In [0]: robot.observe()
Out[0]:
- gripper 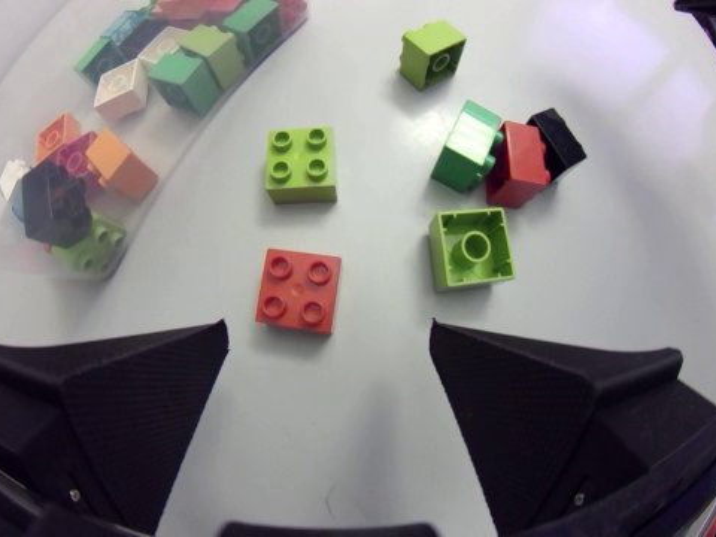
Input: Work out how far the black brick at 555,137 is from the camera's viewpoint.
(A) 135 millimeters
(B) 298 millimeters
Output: A
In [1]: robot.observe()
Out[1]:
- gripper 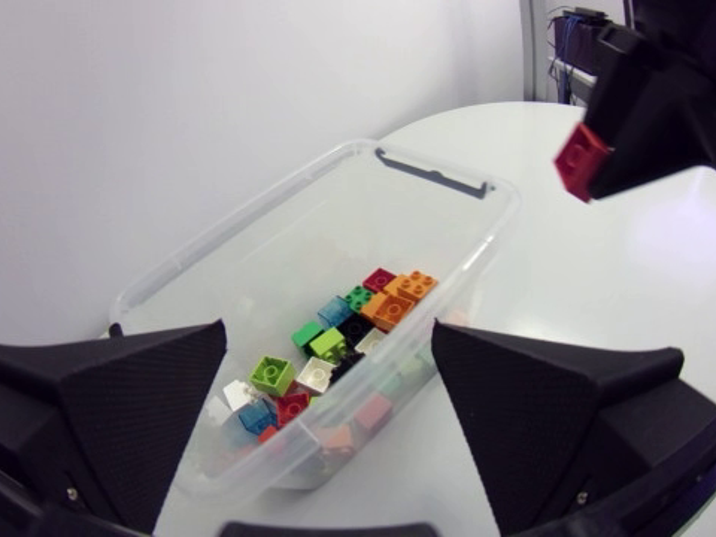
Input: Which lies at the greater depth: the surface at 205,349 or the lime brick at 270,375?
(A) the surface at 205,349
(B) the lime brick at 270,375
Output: B
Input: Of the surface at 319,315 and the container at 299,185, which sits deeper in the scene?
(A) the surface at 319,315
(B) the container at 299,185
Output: A
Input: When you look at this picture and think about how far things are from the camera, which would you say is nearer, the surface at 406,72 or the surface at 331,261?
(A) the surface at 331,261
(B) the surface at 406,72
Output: A
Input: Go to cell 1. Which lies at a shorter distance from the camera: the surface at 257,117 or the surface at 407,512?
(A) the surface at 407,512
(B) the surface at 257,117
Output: A
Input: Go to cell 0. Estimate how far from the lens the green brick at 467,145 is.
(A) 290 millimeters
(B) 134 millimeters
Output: B
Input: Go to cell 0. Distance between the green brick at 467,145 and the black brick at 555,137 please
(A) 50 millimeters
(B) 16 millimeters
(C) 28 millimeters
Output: A
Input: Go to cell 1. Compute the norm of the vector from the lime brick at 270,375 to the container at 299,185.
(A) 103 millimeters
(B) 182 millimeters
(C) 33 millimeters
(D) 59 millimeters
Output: B
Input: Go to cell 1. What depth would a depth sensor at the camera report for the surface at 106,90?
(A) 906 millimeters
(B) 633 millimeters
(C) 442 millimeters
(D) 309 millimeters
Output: D
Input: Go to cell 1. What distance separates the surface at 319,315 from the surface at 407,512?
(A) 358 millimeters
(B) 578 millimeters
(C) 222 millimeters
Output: C
